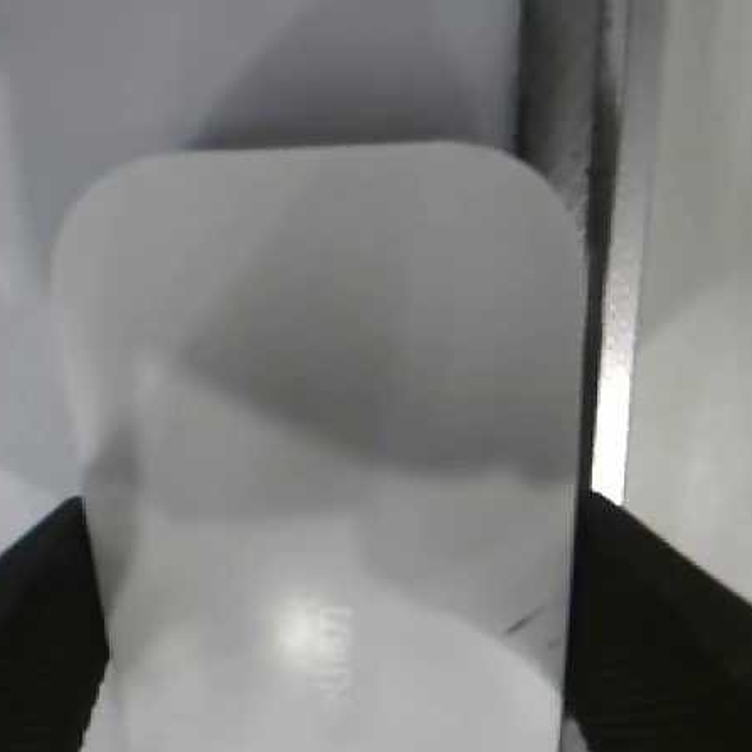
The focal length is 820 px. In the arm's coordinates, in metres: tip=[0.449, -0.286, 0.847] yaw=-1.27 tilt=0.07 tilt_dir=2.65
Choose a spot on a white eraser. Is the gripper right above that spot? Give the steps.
White eraser: at (325, 488)
Where the gripper would land: (328, 546)
Error right in the image ~ 0.000 m
Error up in the image ~ 0.018 m
Image right, in the arm's axes = (cos(yaw), sin(yaw)) = (cos(-1.27), sin(-1.27)) = (0.296, -0.955)
Image up, in the arm's axes = (-sin(yaw), cos(yaw)) = (0.955, 0.296)
Move = error right * image right + error up * image up = 0.000 * (0.296, -0.955) + 0.018 * (0.955, 0.296) = (0.017, 0.005) m
New position = tip + move = (0.449, -0.286) + (0.017, 0.005) = (0.466, -0.281) m
Distance to move = sqrt(0.017**2 + 0.005**2) = 0.018 m
Lined up (within 0.02 m)? 0.018 < 0.02, so yes
